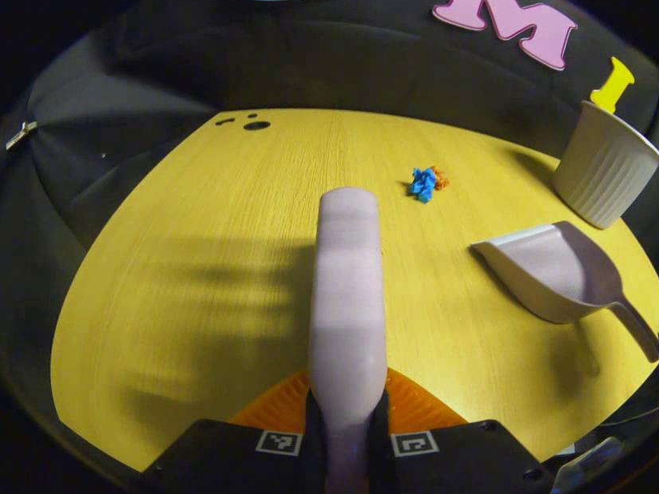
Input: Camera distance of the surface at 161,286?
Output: Roughly 20.3 centimetres from the viewpoint.
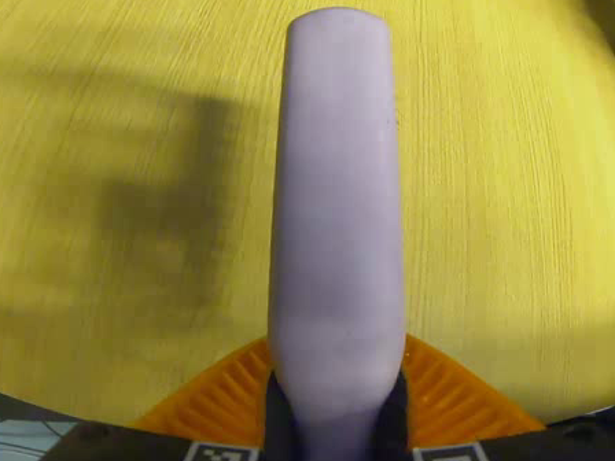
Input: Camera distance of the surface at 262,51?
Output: Roughly 26.5 centimetres from the viewpoint.
